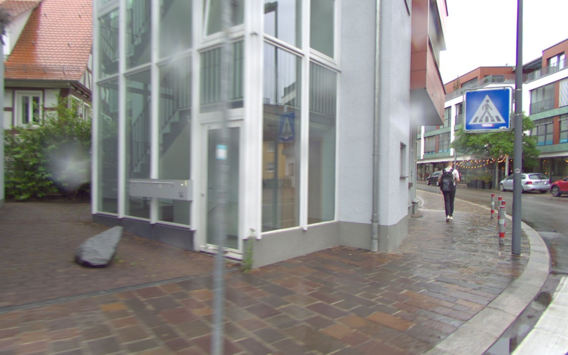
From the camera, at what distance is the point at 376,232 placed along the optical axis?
279 inches

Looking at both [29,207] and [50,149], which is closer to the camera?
[29,207]

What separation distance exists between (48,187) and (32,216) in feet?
11.9

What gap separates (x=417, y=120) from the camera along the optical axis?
13.7 metres

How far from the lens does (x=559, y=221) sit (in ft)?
40.2

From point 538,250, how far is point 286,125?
17.6ft

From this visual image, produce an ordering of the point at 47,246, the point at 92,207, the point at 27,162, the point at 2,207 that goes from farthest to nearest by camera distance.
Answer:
the point at 27,162
the point at 2,207
the point at 92,207
the point at 47,246

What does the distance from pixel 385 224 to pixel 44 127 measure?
11.1 meters

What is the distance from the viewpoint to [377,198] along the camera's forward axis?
23.2 feet

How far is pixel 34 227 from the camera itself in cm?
761

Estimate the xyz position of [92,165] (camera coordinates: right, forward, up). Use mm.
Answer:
(-4405, 8449, 272)

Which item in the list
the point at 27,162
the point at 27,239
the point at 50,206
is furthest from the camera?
the point at 27,162

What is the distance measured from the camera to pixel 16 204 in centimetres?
1090

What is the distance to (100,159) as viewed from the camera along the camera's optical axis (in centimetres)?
857

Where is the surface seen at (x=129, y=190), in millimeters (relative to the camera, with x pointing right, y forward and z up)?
(-3119, 7463, -247)

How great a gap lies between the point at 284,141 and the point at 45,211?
22.0ft

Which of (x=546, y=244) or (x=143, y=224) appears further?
(x=546, y=244)

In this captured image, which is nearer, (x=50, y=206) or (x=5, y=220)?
(x=5, y=220)

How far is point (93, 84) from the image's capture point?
27.8ft

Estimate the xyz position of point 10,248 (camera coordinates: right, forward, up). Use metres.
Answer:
(-4.39, 5.80, -1.10)

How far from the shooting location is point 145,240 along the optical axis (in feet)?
22.9

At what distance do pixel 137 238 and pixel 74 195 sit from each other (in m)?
7.49

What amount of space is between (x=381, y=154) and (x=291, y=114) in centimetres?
191
